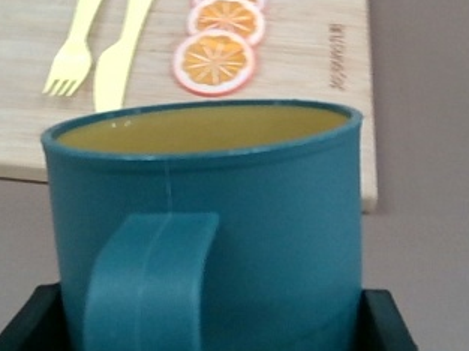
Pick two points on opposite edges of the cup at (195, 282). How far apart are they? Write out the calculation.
Actual span ~ 6.8 cm
Edge pixels: (62, 284), (360, 281)
Span in pixels = sqrt((360 - 62)**2 + (284 - 281)**2) = 298 px
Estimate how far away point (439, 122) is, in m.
0.401
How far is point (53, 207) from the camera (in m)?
0.127
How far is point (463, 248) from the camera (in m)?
0.338
